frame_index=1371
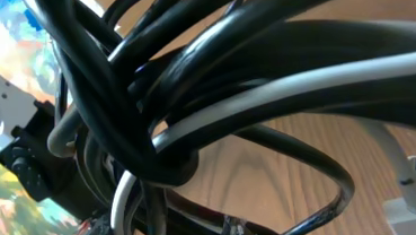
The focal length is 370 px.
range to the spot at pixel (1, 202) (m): 1.21
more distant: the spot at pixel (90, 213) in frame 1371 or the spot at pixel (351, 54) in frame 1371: spot at pixel (90, 213) in frame 1371
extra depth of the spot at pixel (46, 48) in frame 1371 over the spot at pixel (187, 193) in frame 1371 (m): 0.51
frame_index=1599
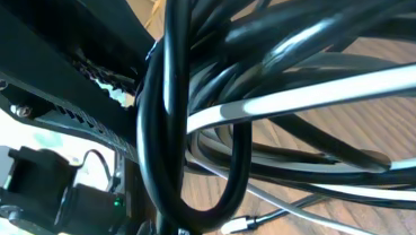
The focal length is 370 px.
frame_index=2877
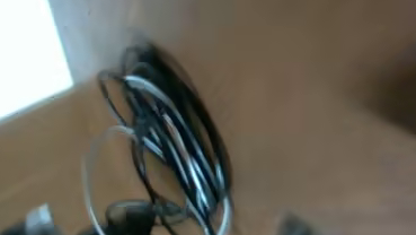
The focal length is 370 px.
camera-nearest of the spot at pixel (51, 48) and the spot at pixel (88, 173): spot at pixel (51, 48)
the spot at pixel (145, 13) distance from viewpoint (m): 0.22
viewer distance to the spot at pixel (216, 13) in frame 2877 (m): 0.15
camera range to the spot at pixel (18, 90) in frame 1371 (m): 0.38
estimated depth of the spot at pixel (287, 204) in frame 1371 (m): 0.30
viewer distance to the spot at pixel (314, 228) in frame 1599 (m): 0.22
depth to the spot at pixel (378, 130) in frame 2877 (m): 0.10
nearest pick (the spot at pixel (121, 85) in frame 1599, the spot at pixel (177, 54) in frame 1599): spot at pixel (177, 54) in frame 1599
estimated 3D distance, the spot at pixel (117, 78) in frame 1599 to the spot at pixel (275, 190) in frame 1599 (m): 0.18
